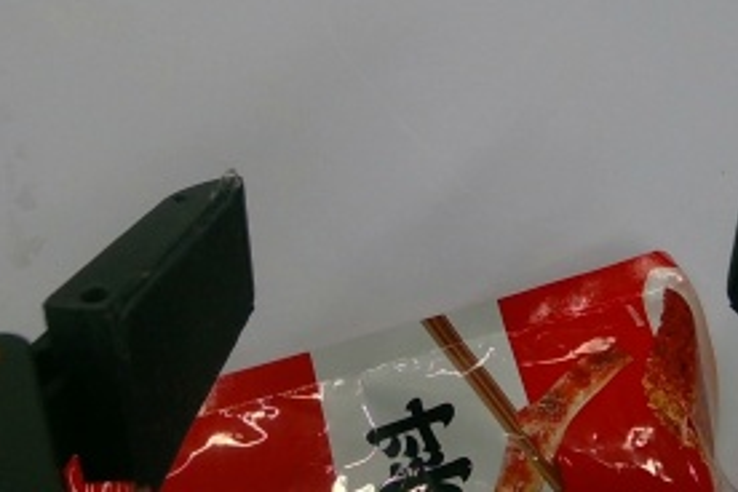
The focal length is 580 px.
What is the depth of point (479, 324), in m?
0.171
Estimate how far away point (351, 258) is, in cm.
19.8
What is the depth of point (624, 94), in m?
0.223
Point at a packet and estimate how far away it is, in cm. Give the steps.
Location: (538, 391)
Edges: (244, 371), (712, 371)
Apparent span = 712 - 244 = 468 px
True span ~ 13.4 cm
Depth = focal length * true span / apparent span = 580 * 13.4 / 468 = 16.6 cm
